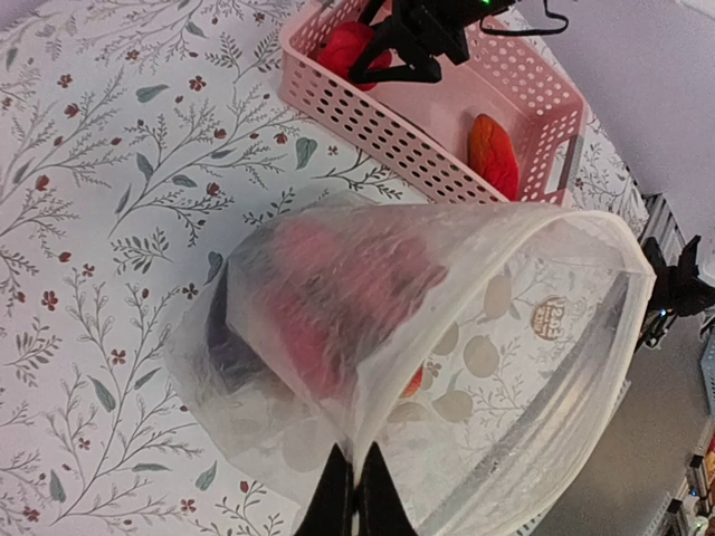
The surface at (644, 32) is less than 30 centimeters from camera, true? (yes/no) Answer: No.
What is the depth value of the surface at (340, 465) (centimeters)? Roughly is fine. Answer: 8
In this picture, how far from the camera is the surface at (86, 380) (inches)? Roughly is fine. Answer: 10
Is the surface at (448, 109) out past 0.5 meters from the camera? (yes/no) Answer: No.
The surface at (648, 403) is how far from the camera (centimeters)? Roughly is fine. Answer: 45
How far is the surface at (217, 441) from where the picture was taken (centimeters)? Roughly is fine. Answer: 27
